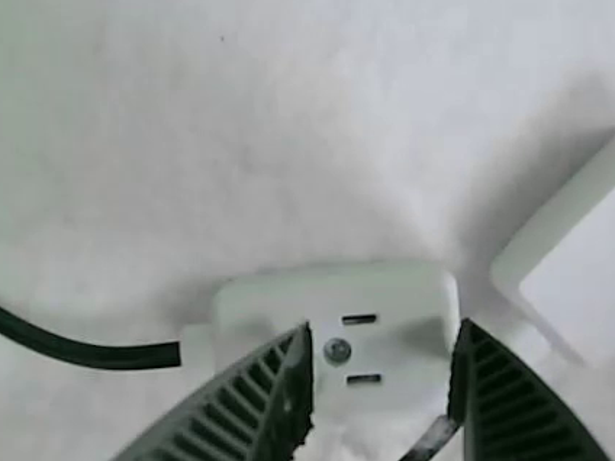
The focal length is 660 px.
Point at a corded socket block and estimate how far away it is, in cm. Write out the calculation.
Location: (385, 319)
Edge pixels: (331, 267), (341, 414)
Apparent size = √((341 − 331)² + (414 − 267)²) = 147 px
True size ≈ 2.8 cm
Depth = focal length × true size / apparent size = 660 × 2.8 / 147 = 12.6 cm
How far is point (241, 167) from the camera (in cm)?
13.7
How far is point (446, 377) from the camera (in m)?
0.12
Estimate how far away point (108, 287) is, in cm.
13.9
